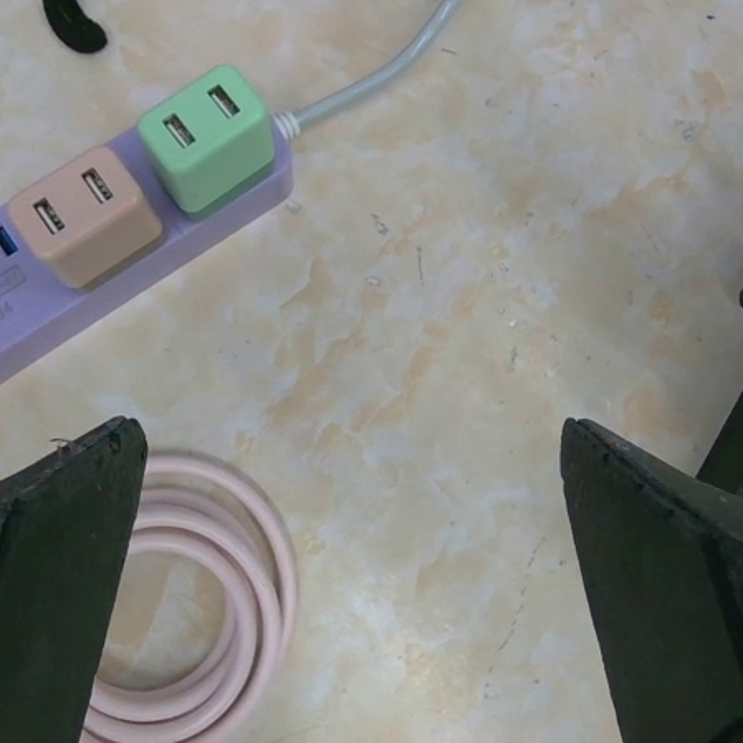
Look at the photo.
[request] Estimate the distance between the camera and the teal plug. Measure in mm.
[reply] ~233 mm
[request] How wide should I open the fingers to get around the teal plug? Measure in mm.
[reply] ~41 mm
